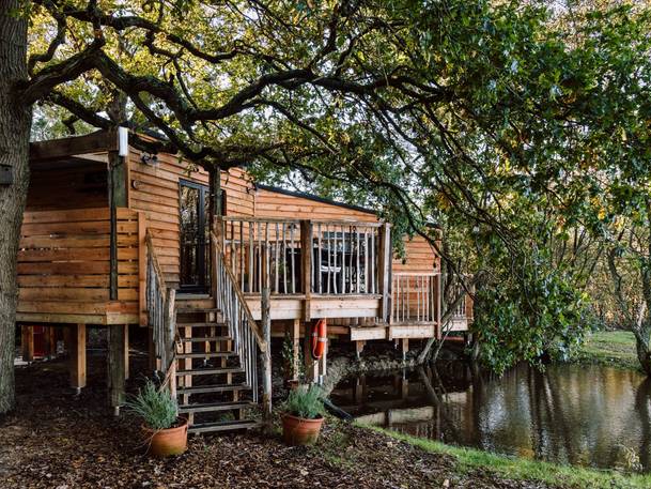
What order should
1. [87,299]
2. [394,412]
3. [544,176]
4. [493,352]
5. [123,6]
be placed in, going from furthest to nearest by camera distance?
[394,412]
[123,6]
[87,299]
[493,352]
[544,176]

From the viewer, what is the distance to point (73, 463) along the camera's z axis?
4768mm

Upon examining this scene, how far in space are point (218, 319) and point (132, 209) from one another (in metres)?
2.03

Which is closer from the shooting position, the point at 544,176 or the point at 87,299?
the point at 544,176

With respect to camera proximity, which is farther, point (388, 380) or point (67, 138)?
point (388, 380)

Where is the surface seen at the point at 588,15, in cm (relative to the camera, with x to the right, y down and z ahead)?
(221, -192, 423)

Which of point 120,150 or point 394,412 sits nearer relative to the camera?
point 120,150

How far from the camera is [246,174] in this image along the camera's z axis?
11.6 meters

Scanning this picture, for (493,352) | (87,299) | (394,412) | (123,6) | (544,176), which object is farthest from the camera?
(394,412)

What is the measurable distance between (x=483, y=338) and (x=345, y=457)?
6.63 feet

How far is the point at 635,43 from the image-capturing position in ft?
17.8

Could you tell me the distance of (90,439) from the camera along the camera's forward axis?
17.9 ft

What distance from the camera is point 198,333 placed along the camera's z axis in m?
8.73

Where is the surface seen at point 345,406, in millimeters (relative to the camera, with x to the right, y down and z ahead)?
(426, 3371, 10558)

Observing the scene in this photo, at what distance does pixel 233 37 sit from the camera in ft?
30.8

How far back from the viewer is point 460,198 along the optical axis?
628cm

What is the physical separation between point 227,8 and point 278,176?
144 inches

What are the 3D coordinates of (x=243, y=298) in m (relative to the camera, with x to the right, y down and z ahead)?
(-1.03, 0.67, 6.38)

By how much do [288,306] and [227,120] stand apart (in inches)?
222

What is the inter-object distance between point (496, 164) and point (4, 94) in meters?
6.04

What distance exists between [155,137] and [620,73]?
7.08m

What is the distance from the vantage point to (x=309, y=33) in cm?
652

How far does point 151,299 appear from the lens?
6.74 m
